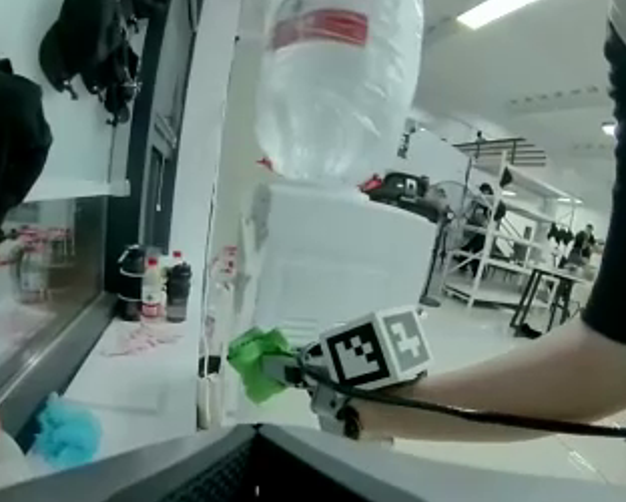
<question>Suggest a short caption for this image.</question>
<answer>Gripper holding a green item by a water dispenser</answer>
<question>How distant is the dispenser at <314, 266> from the spot at <434, 404>? Give it in metres.</question>
<answer>0.233 m</answer>
<question>Looking at this photo, what's the depth of the spot at <77, 280>? Give it in metres.</question>
<answer>0.790 m</answer>
<question>Which object has the greater depth, the spot at <468, 262> or the spot at <388, 31>?</question>
<answer>the spot at <468, 262></answer>
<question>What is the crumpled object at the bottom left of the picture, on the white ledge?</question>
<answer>It is a light blue, crumpled thing that looks like a cloth or a scrunched-up bag.</answer>
<question>Of the spot at <434, 404> and the dispenser at <314, 266>, which one is farther from the camera?</question>
<answer>the dispenser at <314, 266></answer>
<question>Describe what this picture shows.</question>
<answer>A person's arm with a marker-covered gripper device holds something green in front of a white water dispenser, beside a windowsill with bottles, in a bright workspace.</answer>
